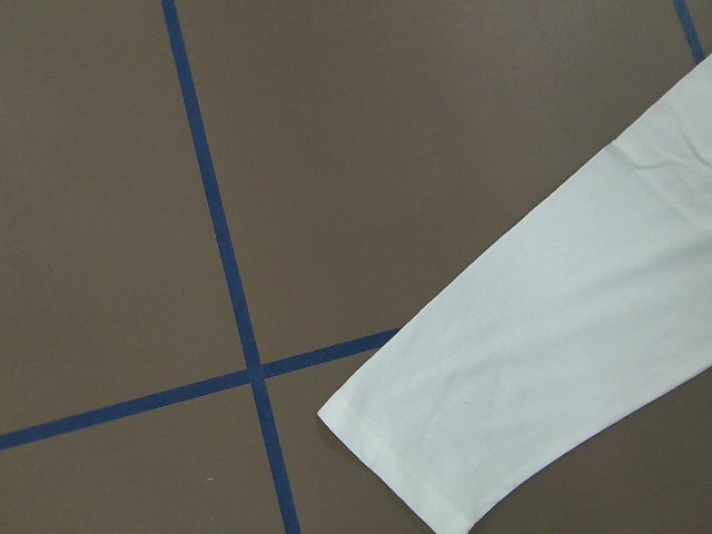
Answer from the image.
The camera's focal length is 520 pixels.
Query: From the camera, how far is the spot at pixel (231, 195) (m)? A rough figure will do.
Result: About 0.37 m.
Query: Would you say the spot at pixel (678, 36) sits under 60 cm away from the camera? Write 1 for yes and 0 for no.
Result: 1
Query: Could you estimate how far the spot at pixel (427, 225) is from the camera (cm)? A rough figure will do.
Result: That's 38 cm.
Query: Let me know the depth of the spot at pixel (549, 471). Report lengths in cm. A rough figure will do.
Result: About 36 cm from the camera.
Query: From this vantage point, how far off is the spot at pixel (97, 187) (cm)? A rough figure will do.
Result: Looks like 37 cm.
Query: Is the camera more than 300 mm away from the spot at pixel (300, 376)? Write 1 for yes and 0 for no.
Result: 1
